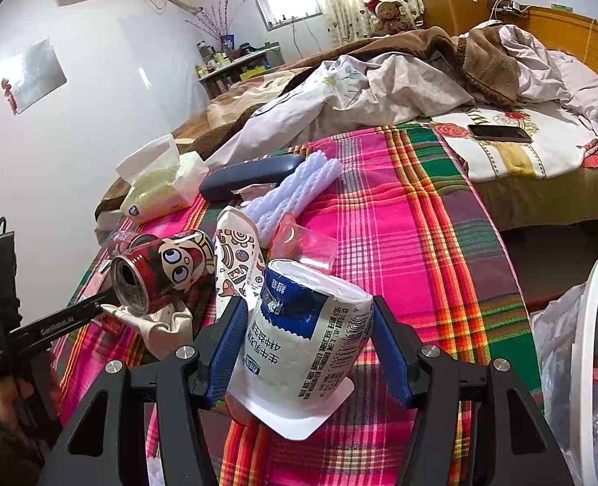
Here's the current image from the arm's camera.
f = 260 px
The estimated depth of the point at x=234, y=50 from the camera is 195 centimetres.
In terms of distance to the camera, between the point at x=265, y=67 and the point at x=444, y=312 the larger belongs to the point at x=265, y=67.
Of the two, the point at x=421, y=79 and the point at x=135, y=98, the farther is the point at x=135, y=98.
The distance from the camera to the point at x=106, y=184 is 118 centimetres.
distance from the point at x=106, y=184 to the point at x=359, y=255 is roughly 158 centimetres
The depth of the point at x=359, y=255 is 19 centimetres.
